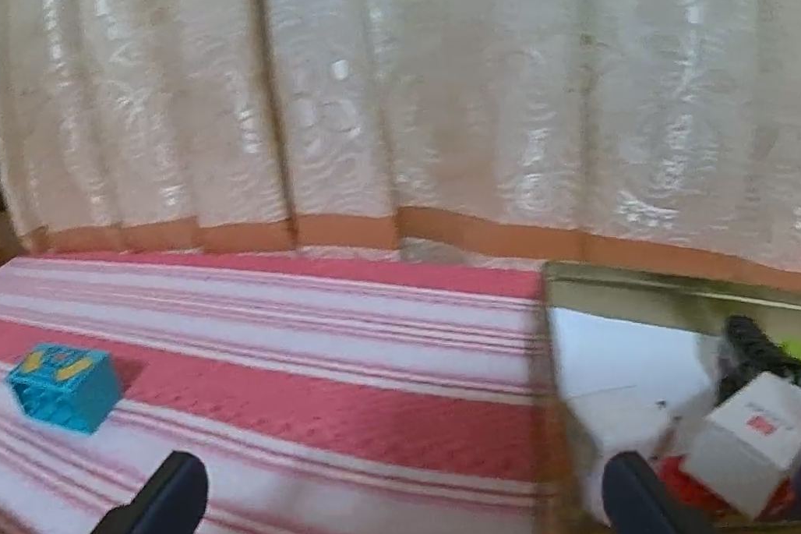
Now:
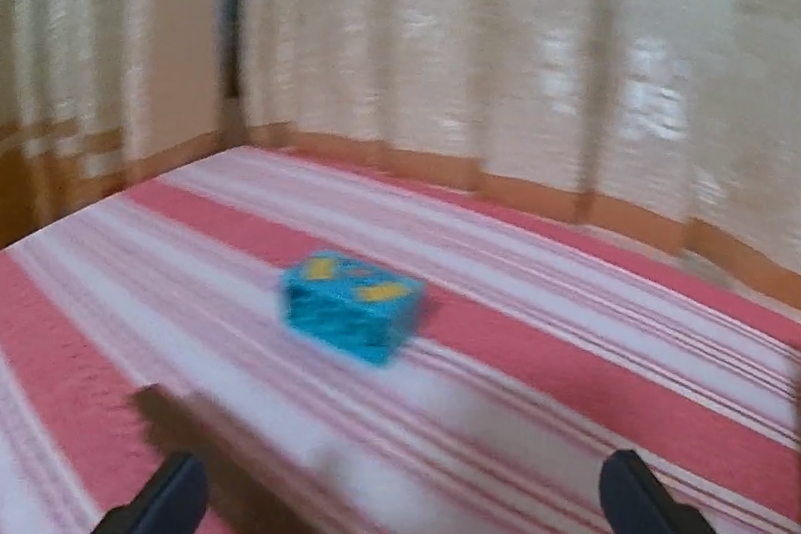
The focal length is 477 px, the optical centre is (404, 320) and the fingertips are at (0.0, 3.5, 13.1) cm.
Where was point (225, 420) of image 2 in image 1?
out of view
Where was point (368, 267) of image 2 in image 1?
[70, 350]
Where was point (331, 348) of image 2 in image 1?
[55, 427]
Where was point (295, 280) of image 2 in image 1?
[16, 376]
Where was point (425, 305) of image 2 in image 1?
[131, 369]
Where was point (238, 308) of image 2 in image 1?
out of view
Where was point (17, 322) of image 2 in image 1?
out of view
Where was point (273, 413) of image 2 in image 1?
[16, 492]
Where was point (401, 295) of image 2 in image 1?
[86, 368]
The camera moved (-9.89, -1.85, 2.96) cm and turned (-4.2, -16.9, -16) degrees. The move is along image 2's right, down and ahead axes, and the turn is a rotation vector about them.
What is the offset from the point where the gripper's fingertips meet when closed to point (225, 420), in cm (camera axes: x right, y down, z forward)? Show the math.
Same point in image 1: out of view, so can't triangulate
Estimated depth: about 19.4 cm
Right of the camera: about -7.7 cm
Down from the camera: about 4.4 cm
From the fingertips = (right, down, depth) - fingertips = (-7.7, 4.4, 19.4) - (0.0, 3.5, 13.1) = (-7.7, 0.9, 6.3) cm
Between the fingers? no
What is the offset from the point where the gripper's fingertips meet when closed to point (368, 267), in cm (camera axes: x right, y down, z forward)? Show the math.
Same point in image 1: (70, 350)
Lens distortion: too large to triangulate
Estimated depth: about 24.4 cm
Right of the camera = (x - centre x) * depth / focal length = (368 - 404) * 24.4 / 477 = -1.8 cm
Down from the camera = (y - centre y) * depth / focal length = (267 - 320) * 24.4 / 477 = -2.7 cm
From the fingertips = (right, down, depth) - fingertips = (-1.8, -2.7, 24.4) - (0.0, 3.5, 13.1) = (-1.8, -6.2, 11.3) cm
Between the fingers? no
